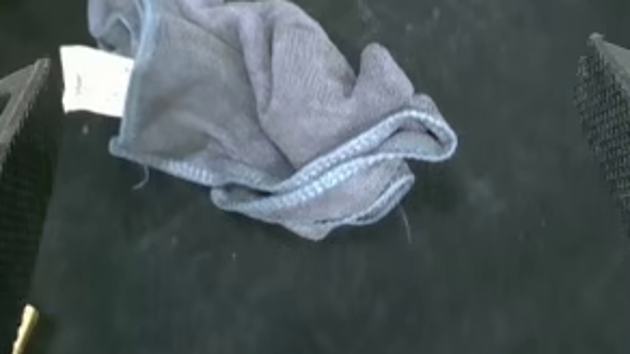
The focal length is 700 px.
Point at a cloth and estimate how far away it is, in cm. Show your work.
Position in the image: (266, 100)
Edges: (89, 14), (409, 189)
Span in pixels = √((409 − 89)² + (189 − 14)²) = 365 px
Real span ≈ 15.5 cm
Depth = focal length × real span / span in pixels = 700 × 15.5 / 365 = 29.7 cm
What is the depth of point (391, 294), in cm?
29.7
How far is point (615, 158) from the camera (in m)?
0.108
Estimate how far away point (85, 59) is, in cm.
26.1
